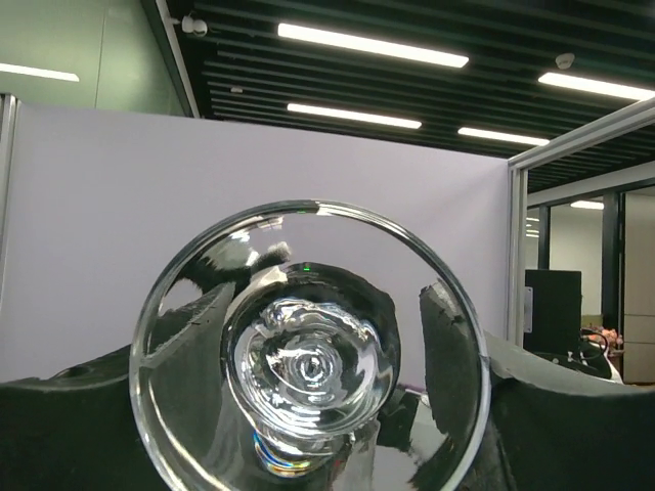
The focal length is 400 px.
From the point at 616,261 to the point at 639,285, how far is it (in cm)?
31.8

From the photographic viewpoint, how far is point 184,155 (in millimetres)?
749

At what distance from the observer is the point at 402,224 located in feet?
2.751

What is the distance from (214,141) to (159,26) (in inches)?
68.89

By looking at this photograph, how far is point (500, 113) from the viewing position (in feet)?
10.099

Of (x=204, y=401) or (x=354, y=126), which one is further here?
(x=354, y=126)

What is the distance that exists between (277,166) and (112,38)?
1319 mm

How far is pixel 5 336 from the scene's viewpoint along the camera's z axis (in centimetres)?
69.6

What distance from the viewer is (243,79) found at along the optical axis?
9.085 feet

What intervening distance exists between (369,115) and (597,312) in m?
3.163

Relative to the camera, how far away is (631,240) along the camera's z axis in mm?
4103

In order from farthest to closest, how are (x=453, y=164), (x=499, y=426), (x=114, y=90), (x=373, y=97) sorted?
1. (x=373, y=97)
2. (x=114, y=90)
3. (x=453, y=164)
4. (x=499, y=426)

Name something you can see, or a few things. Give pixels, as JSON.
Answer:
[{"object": "wine glass", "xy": [307, 358]}]

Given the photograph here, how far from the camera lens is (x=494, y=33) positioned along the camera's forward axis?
2.227m

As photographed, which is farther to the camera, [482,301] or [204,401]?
[482,301]

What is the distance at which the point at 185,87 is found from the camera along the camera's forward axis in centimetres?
262.0

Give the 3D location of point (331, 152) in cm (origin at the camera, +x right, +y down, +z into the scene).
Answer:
(0.4, -19.4, 80.6)

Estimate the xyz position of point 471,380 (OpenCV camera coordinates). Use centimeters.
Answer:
(2.6, 2.4, 7.3)
